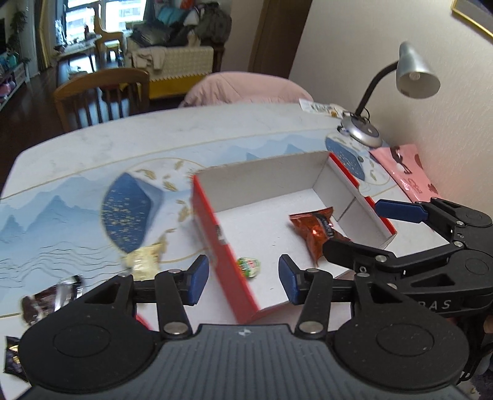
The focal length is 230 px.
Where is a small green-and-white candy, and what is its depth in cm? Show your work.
Location: (248, 267)
Edges: (248, 257), (248, 278)
Size in the image = 278 − 257 = 21 px
Actual size ≈ 3.3 cm
Distance = focal length × actual size ÷ size in the image = 230 × 3.3 ÷ 21 = 36.1 cm
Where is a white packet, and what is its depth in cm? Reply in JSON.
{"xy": [320, 109], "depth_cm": 79.2}
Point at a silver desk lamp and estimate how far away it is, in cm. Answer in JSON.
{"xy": [413, 71], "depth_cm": 39.1}
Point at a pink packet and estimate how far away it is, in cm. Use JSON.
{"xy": [407, 172], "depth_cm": 65.2}
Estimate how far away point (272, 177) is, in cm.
41.3
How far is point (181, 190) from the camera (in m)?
0.437
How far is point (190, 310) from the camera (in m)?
0.302
